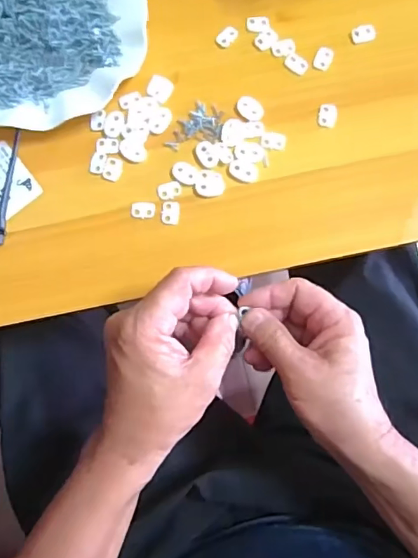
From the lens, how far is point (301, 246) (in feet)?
1.311

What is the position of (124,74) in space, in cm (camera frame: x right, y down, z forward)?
(-6.8, -16.7, 40.3)

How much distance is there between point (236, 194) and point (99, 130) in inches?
5.06

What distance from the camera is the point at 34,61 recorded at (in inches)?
16.49

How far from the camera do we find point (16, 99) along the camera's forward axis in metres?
0.408

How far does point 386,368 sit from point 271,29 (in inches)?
12.66

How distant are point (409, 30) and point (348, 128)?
103 mm

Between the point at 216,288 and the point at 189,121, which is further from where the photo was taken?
the point at 189,121

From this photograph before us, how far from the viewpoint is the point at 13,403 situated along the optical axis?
453 millimetres

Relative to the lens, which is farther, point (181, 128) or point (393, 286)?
point (393, 286)

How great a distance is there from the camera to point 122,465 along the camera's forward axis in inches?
12.01

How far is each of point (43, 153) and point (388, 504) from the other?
37.7cm

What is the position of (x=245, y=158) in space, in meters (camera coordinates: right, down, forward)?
(0.030, -0.099, 0.405)

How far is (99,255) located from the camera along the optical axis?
0.400 meters

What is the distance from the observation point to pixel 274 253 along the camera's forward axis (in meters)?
0.403

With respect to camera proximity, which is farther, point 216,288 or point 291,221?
point 291,221

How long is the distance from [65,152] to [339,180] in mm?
229

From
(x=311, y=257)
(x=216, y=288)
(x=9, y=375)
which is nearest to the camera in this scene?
(x=216, y=288)

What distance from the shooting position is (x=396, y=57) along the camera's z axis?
412 mm

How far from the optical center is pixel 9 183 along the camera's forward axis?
0.417 meters

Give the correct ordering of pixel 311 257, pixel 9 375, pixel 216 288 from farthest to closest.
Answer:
1. pixel 9 375
2. pixel 311 257
3. pixel 216 288

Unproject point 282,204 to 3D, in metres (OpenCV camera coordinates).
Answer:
(0.060, -0.061, 0.401)
